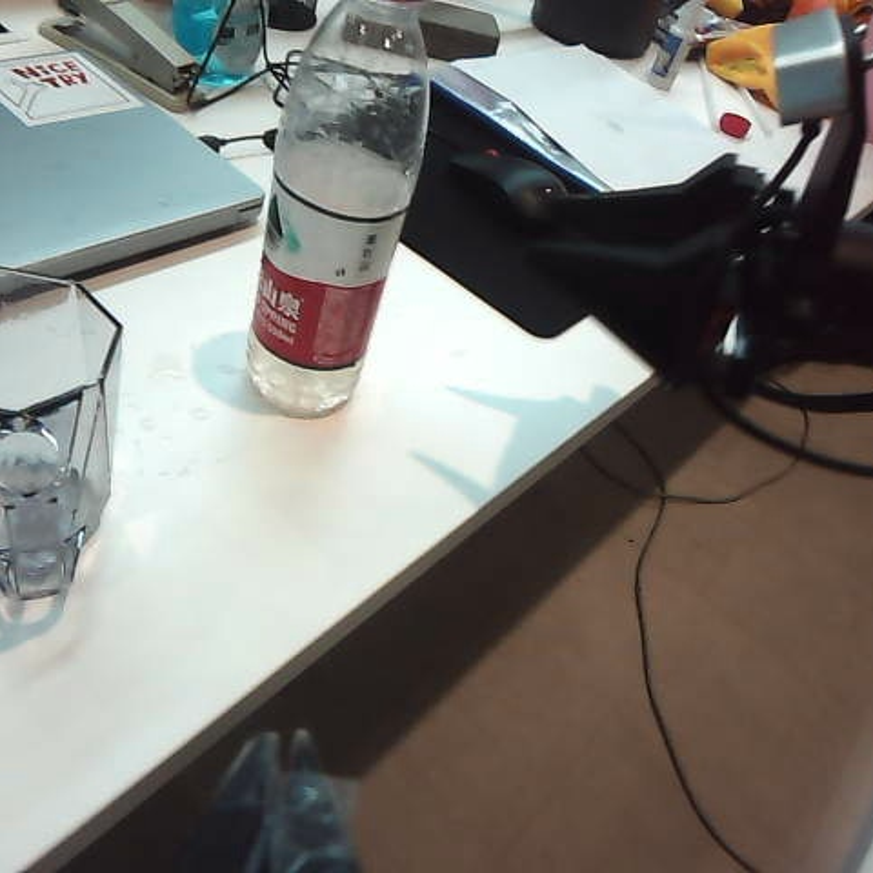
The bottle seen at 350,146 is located 10.9 in from the end effector's fingertips.
